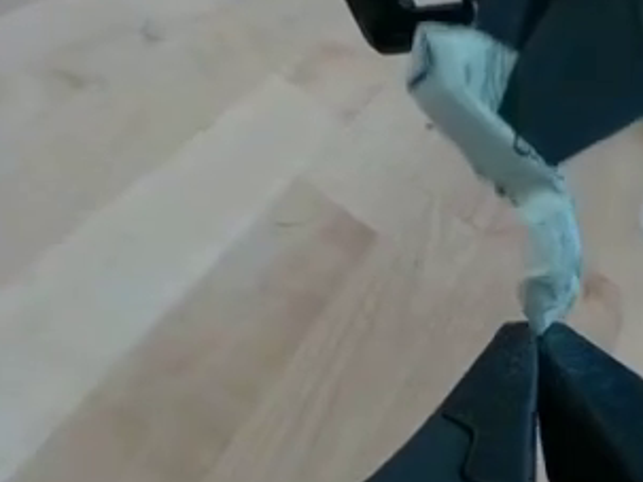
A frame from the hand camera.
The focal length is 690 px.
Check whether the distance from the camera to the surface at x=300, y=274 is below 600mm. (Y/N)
Y

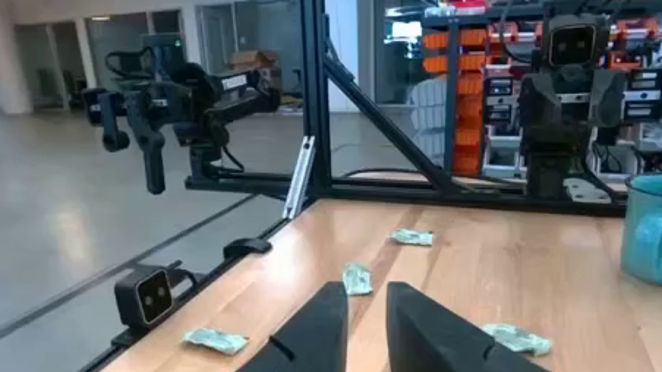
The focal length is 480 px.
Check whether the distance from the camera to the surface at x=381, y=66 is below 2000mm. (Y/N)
N

